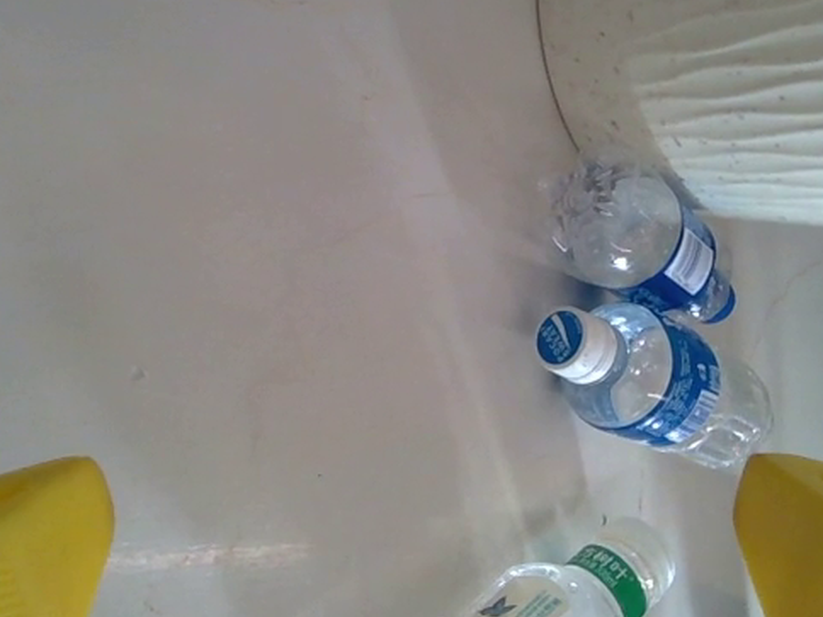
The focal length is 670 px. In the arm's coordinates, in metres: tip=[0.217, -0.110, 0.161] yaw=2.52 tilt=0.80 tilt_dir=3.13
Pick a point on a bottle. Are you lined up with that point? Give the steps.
Bottle: pixel (641, 374)
Where the gripper would land if lowered straight down: (114, 350)
Gap right in the image ~ 0.206 m
Gap up in the image ~ -0.031 m
Image right, in the arm's axes = (cos(yaw), sin(yaw)) = (cos(2.52), sin(2.52)) = (-0.813, 0.582)
Image up, in the arm's axes = (-sin(yaw), cos(yaw)) = (-0.582, -0.813)
Move = gap right * image right + gap up * image up = 0.206 * (-0.813, 0.582) + (-0.031) * (-0.582, -0.813) = (-0.149, 0.145) m
Target = tip + move = (0.217, -0.110) + (-0.149, 0.145) = (0.068, 0.035) m
Length of the move = sqrt((-0.149)**2 + 0.145**2) = 0.208 m
Lined up (within 0.02 m)? 0.208 >= 0.02, so no
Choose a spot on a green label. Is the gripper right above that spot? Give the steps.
Green label: pixel (592, 558)
Where the gripper would land if lowered straight down: (114, 350)
Gap right in the image ~ 0.205 m
Gap up in the image ~ -0.124 m
Image right, in the arm's axes = (cos(yaw), sin(yaw)) = (cos(2.52), sin(2.52)) = (-0.813, 0.582)
Image up, in the arm's axes = (-sin(yaw), cos(yaw)) = (-0.582, -0.813)
Move = gap right * image right + gap up * image up = 0.205 * (-0.813, 0.582) + (-0.124) * (-0.582, -0.813) = (-0.094, 0.220) m
Target = tip + move = (0.217, -0.110) + (-0.094, 0.220) = (0.123, 0.110) m
Length of the move = sqrt((-0.094)**2 + 0.220**2) = 0.239 m
Lined up (within 0.02 m)? 0.239 >= 0.02, so no
